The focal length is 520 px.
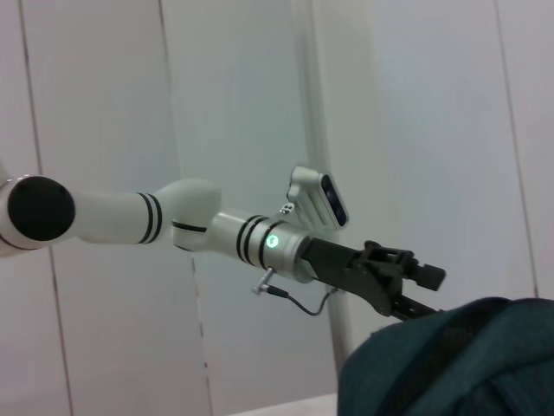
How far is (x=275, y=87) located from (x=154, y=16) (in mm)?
381

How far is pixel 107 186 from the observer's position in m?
1.458

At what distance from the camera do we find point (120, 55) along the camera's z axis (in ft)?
4.709

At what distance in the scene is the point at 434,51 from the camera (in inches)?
31.70

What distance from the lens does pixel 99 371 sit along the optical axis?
1.451 m

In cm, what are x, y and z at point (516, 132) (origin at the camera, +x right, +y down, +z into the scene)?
(29.2, -9.7, 66.1)

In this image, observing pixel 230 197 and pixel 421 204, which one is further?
pixel 230 197

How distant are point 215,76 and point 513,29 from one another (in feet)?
2.956

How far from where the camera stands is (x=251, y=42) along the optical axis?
1.389m

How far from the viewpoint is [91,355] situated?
145.0 centimetres

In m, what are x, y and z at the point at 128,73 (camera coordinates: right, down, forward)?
(-0.420, -0.373, 1.437)

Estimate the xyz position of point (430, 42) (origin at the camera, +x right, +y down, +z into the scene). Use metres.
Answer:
(0.227, -0.257, 0.812)

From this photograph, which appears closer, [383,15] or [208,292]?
[383,15]

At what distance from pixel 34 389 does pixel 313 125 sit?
1037 mm

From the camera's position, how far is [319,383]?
1.453 m

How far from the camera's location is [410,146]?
908mm

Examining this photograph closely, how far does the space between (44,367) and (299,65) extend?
1.063 m

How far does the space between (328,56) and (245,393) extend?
0.925 m

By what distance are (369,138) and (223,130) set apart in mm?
458

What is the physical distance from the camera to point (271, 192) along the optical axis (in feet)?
4.606

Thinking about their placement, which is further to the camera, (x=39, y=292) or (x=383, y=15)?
(x=39, y=292)
